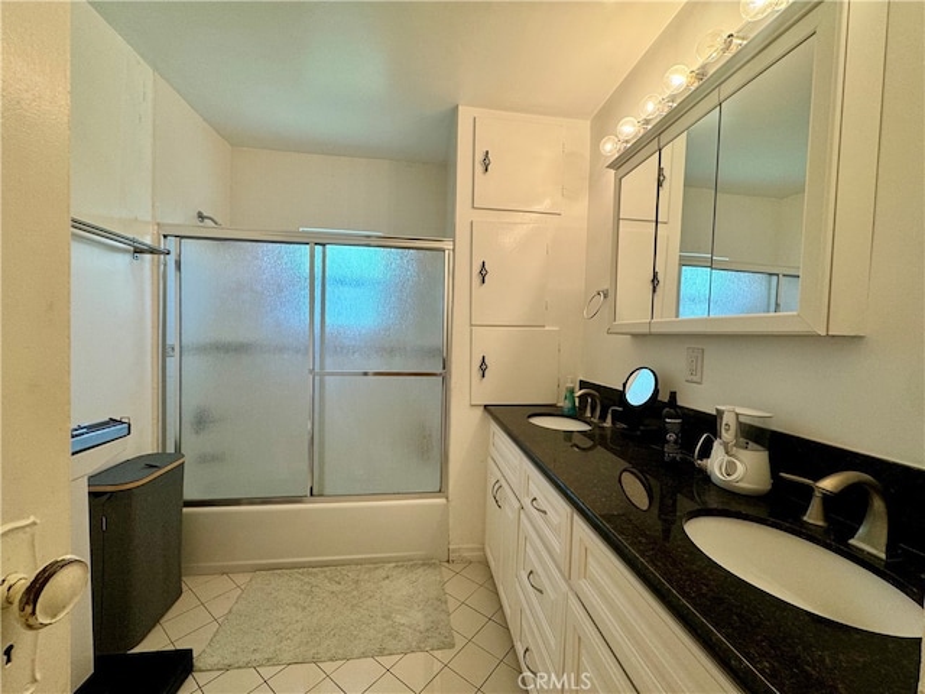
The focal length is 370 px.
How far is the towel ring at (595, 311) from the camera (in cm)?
204.0
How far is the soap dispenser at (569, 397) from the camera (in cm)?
198.0
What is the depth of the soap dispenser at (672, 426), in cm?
126.9
